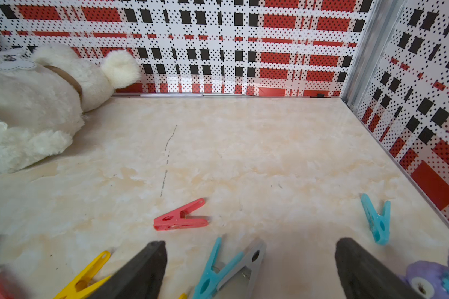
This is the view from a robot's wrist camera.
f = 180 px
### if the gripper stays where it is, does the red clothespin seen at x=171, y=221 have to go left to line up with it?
No.

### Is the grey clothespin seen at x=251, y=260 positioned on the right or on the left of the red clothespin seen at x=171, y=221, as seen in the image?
Right.

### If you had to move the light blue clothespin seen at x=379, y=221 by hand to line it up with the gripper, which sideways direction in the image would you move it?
Left.

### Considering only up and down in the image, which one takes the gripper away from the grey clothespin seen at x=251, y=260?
Up.

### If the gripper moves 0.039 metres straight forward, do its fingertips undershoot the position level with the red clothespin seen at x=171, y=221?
Yes.

